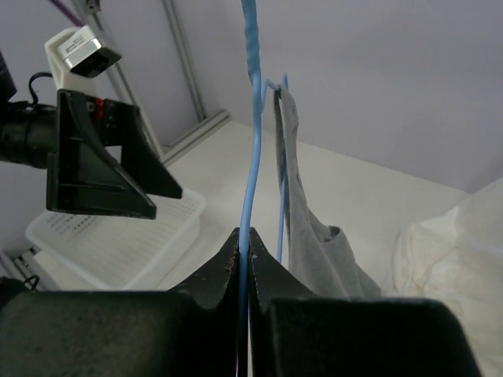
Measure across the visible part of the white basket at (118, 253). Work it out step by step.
Actual size ≈ 28.4 cm
Edges: (55, 257), (198, 233)
Size in the image = √((198 − 55)² + (257 − 233)²) = 145 px
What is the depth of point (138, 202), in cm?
26.3
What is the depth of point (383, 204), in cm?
70.4
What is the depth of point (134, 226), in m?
0.762
